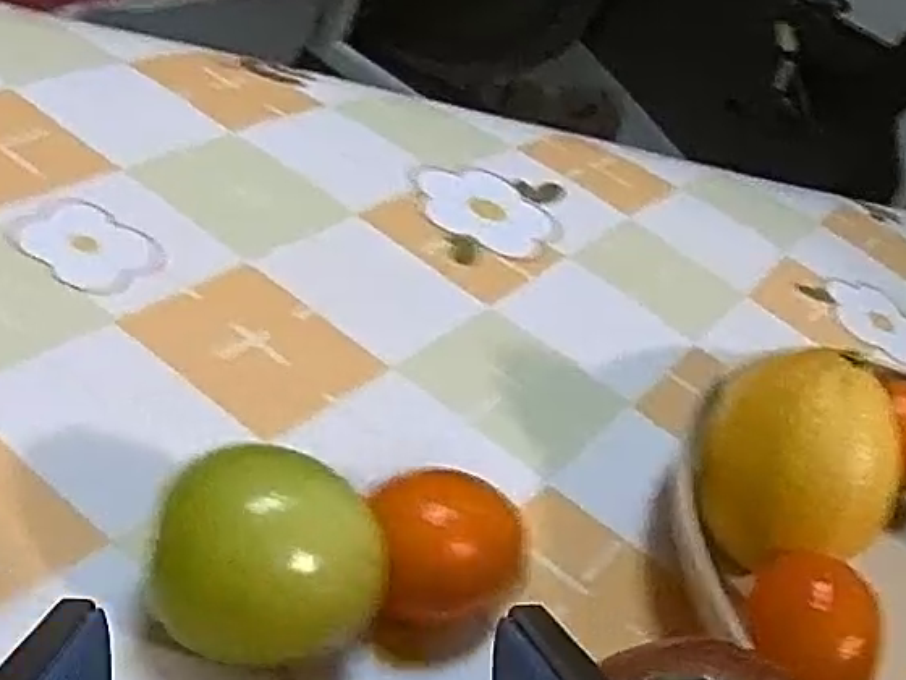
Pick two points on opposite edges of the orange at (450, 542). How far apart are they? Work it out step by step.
Physical size ≈ 3.5 cm
Endpoints: (443, 468), (459, 628)
Size in the image = sqrt((459 - 443)^2 + (628 - 468)^2) = 161 px
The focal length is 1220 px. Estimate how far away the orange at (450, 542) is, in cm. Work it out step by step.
Depth = focal length * physical size / size in the image = 1220 * 3.5 / 161 = 26.5 cm
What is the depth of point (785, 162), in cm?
124.3
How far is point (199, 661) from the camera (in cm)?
24.7
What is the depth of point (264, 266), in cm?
36.1
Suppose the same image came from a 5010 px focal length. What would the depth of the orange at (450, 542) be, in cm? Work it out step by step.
Depth = focal length * physical size / size in the image = 5010 * 3.5 / 161 = 108.9 cm
